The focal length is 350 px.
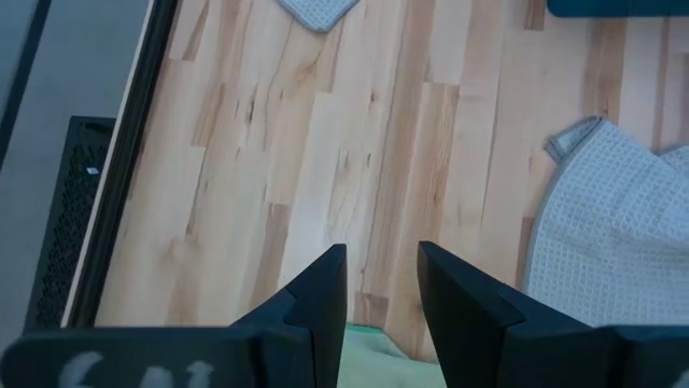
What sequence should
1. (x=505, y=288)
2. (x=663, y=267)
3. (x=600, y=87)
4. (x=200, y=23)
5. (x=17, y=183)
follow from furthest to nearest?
(x=17, y=183) > (x=200, y=23) > (x=600, y=87) > (x=663, y=267) > (x=505, y=288)

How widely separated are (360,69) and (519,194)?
0.801ft

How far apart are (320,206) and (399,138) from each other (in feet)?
0.414

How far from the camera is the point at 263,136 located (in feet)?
1.460

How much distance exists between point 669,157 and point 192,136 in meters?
0.556

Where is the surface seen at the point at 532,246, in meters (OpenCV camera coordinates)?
(0.201, 0.053, 0.377)

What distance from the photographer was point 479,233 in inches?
15.45

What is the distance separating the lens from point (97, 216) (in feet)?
1.446

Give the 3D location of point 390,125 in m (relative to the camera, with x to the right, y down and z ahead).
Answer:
(0.052, -0.088, 0.425)

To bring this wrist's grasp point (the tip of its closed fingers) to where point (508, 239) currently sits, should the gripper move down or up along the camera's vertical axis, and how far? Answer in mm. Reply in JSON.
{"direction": "down", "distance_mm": 28}

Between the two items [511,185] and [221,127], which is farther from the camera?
[221,127]

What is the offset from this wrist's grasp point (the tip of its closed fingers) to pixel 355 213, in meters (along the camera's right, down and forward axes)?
(-0.001, 0.000, 0.305)

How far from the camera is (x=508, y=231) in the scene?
15.29 inches

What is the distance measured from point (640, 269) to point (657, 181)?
9.1cm

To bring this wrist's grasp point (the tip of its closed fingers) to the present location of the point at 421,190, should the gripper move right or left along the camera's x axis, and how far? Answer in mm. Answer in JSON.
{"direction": "right", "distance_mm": 76}

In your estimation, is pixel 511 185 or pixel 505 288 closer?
pixel 505 288

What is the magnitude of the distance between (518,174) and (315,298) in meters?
0.387

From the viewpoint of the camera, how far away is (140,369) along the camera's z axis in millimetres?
37

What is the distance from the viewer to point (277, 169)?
436mm

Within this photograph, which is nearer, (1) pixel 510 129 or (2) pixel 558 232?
(2) pixel 558 232

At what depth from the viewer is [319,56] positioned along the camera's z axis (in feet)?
1.482

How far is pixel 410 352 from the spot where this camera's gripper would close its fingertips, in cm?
31.8

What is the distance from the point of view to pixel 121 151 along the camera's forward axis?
45.3 cm

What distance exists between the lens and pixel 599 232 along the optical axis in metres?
0.353

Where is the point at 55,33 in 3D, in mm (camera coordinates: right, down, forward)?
(-1326, -742, 1564)

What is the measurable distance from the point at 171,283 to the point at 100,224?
120mm

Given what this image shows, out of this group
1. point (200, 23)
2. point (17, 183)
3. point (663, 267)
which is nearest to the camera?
point (663, 267)
